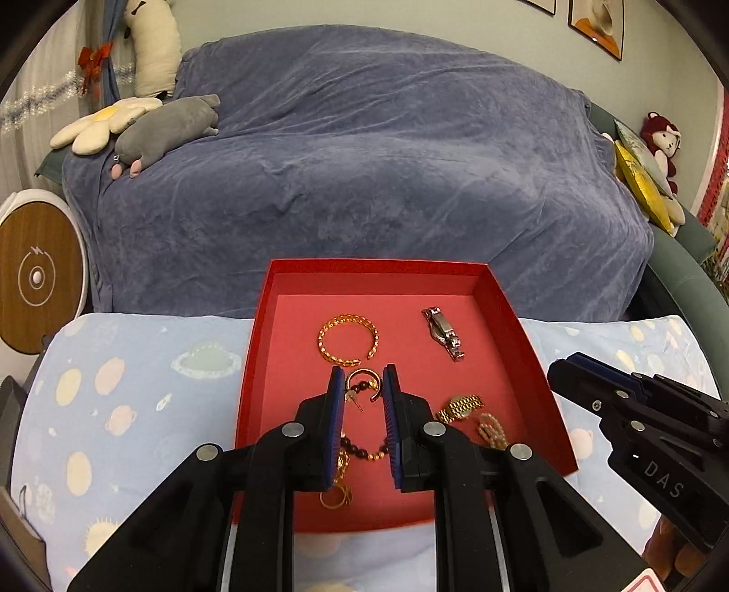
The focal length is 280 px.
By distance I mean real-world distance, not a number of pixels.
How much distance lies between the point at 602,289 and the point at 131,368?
123.7 centimetres

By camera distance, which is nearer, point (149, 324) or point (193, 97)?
point (149, 324)

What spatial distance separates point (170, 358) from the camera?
0.765ft

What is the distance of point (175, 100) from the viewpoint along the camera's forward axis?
627mm

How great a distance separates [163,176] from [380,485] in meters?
0.865

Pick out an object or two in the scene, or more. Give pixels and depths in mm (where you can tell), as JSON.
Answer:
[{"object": "red tray", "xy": [516, 329], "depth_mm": 246}, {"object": "earring", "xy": [351, 395]}]

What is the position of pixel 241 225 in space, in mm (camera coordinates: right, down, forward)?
(-319, -206, 651)

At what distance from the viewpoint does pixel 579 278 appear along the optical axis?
0.741m

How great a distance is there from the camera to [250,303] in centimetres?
78.4

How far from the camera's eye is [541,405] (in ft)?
0.651

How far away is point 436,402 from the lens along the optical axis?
0.234 m

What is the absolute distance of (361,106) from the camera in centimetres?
79.8

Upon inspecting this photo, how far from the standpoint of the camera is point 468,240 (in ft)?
2.253

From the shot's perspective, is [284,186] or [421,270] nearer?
[421,270]

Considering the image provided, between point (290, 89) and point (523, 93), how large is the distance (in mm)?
999

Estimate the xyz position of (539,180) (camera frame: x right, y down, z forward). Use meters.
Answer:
(0.564, -0.409, 0.726)

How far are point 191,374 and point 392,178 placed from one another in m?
0.591

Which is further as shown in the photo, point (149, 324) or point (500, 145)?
point (500, 145)
